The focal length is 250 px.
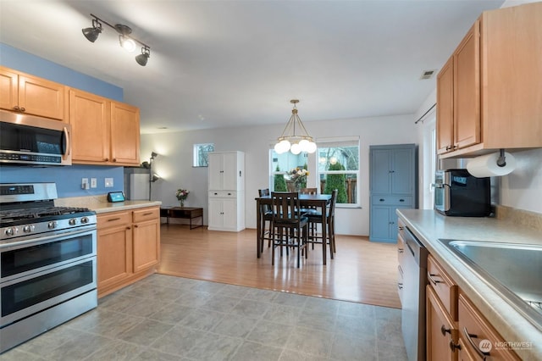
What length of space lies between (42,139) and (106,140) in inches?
25.8

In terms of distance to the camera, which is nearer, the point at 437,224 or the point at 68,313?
the point at 437,224

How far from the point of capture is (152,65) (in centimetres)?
276

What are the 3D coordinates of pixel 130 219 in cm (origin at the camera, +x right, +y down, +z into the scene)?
(-158, 43, 282)

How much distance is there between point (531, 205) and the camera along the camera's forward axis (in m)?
1.56

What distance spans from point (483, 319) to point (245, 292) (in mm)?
2297

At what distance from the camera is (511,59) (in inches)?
52.9

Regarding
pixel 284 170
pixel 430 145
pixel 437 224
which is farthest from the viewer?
pixel 284 170

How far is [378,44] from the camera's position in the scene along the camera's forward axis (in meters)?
2.32

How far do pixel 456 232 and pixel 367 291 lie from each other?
1.50 metres

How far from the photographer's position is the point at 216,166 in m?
5.89

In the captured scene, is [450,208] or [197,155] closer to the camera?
[450,208]

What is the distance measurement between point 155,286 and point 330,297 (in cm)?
195

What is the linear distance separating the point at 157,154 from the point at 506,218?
7022mm

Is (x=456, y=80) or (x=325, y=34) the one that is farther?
(x=325, y=34)

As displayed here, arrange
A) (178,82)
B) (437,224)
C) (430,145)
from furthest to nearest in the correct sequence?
(430,145), (178,82), (437,224)

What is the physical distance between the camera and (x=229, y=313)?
2.28 metres

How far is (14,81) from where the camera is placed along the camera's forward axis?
2.15 meters

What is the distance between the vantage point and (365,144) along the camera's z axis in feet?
16.9

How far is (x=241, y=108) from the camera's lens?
4.49 m

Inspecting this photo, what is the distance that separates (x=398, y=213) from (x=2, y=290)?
317cm

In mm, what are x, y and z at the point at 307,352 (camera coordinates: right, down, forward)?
(260, 1217, 1769)

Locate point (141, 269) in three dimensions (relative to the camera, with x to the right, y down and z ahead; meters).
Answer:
(-1.53, 1.06, 2.96)
